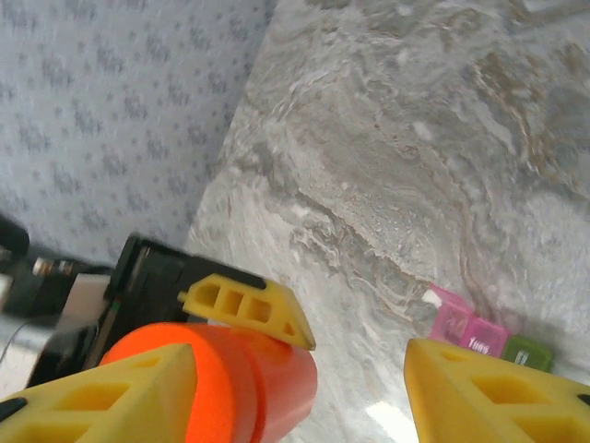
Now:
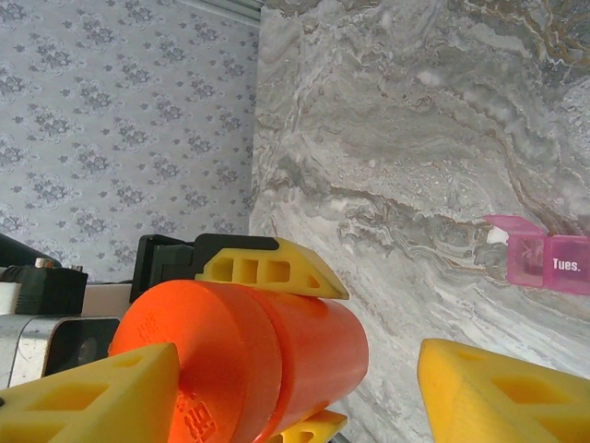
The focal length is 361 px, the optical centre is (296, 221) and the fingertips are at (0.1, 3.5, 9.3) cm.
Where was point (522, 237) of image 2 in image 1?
[452, 308]
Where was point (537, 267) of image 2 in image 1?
[455, 336]
